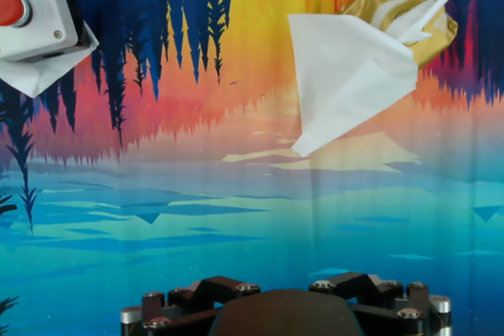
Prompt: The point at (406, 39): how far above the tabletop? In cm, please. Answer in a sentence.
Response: Measured up from the tabletop, the point at (406, 39) is at 8.6 cm.

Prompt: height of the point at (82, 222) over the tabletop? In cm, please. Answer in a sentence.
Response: The point at (82, 222) is 0.0 cm above the tabletop.

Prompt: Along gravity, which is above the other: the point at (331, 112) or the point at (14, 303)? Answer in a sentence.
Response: Of the point at (331, 112) and the point at (14, 303), the point at (331, 112) is higher.

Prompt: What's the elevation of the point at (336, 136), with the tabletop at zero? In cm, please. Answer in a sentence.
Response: Measured up from the tabletop, the point at (336, 136) is at 2.0 cm.

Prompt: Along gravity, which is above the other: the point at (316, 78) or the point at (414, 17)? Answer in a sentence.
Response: Of the point at (316, 78) and the point at (414, 17), the point at (414, 17) is higher.

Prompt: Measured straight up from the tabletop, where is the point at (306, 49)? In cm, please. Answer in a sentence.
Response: The point at (306, 49) is 2.9 cm above the tabletop.

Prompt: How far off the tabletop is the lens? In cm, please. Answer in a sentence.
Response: The camera is 50.1 cm above the tabletop.

